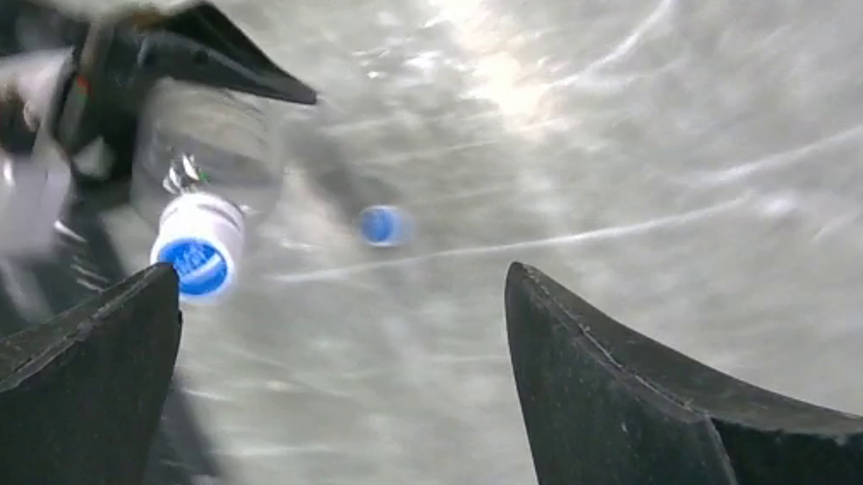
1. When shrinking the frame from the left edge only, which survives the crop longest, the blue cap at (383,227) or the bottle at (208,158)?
the blue cap
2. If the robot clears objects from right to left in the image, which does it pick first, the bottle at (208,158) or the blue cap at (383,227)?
the blue cap
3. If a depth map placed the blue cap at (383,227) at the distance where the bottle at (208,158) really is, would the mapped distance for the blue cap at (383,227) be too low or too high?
too low
